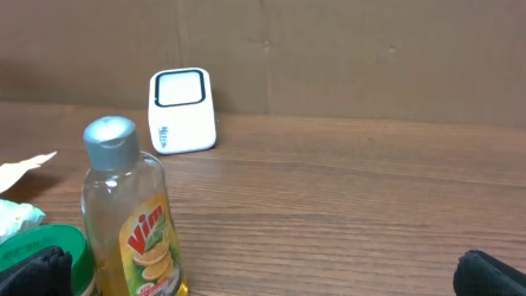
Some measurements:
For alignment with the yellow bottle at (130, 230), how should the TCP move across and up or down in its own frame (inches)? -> left 3.7 inches, then down 3.6 inches
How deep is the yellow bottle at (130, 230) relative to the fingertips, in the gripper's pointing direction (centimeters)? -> about 12.6 centimeters
